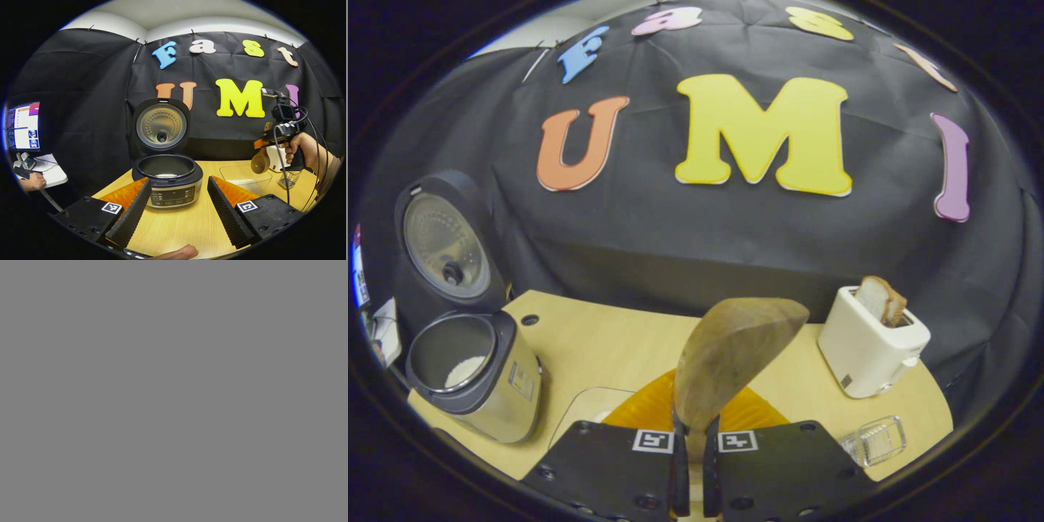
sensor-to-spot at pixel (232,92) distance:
63.7 centimeters
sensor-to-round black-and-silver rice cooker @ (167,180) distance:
26.3 centimeters
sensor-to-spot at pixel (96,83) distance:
69.2 centimeters
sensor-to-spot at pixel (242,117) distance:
63.2 centimeters
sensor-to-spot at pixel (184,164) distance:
39.9 centimeters
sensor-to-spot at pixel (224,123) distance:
68.5 centimeters
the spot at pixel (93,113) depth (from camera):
71.4 centimeters
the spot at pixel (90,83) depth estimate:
65.5 centimeters
